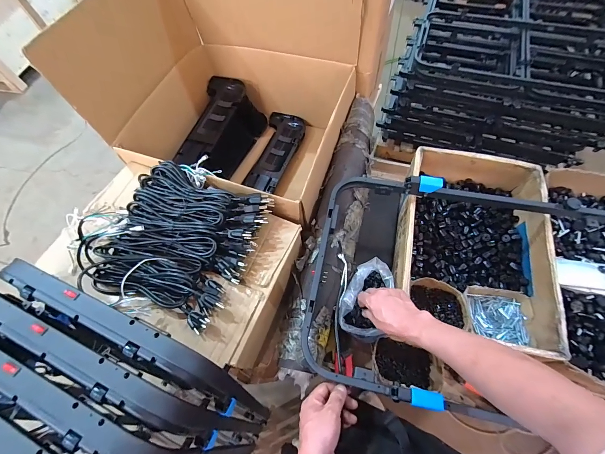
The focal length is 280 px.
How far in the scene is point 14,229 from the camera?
1.831 metres

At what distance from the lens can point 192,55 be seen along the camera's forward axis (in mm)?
984

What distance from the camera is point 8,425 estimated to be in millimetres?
413

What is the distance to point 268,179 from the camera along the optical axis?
991mm

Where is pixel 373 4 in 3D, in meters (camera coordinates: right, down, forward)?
(0.187, -0.583, 0.743)

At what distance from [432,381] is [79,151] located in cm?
251.2

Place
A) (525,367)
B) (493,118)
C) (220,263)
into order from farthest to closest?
(493,118), (220,263), (525,367)

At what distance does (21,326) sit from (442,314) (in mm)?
880

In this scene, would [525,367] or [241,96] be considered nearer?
[525,367]

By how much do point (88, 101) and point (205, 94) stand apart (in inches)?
18.09

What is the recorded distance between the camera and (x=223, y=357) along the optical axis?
0.550 meters

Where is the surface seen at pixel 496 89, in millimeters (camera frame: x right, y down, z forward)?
(1013, -716, 1477)

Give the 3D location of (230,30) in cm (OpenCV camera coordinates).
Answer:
(-23.6, -64.6, 93.1)

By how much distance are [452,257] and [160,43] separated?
108.3 centimetres

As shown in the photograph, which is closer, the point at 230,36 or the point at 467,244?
the point at 467,244

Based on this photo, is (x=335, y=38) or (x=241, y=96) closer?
(x=335, y=38)

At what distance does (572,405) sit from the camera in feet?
1.100

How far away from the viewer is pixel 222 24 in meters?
0.920

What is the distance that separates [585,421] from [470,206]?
0.642m

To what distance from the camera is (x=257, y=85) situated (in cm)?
109.5

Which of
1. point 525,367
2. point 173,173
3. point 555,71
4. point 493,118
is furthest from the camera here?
point 555,71

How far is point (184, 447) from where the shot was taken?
1.621 ft

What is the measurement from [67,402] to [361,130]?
901mm
